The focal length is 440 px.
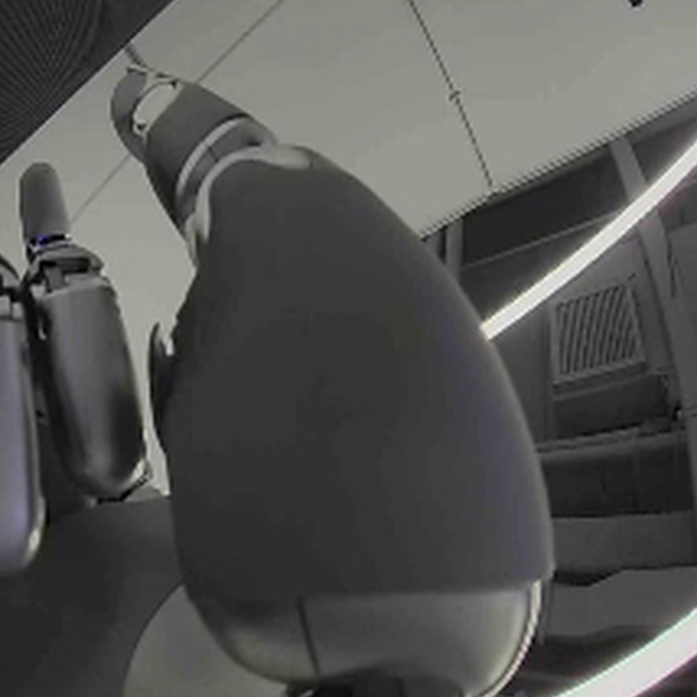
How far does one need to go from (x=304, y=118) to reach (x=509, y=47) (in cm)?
55.9

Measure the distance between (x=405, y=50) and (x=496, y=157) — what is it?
332 mm

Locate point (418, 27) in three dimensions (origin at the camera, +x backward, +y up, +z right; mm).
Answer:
(-992, 606, 214)

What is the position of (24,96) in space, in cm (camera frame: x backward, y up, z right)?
(-46.1, 29.0, -45.1)

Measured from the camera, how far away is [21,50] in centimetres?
33.7

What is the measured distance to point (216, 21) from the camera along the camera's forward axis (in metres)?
0.937

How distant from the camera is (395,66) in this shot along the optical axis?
1025 mm

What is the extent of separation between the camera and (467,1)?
0.975 meters

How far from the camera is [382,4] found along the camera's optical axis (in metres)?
0.962

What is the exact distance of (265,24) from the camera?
3.131 feet

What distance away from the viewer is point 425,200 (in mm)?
1174

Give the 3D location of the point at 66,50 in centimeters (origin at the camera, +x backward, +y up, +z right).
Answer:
(-48.5, 35.4, -39.5)

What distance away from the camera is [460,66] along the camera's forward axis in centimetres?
103.7

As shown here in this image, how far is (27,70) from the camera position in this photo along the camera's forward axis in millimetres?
402
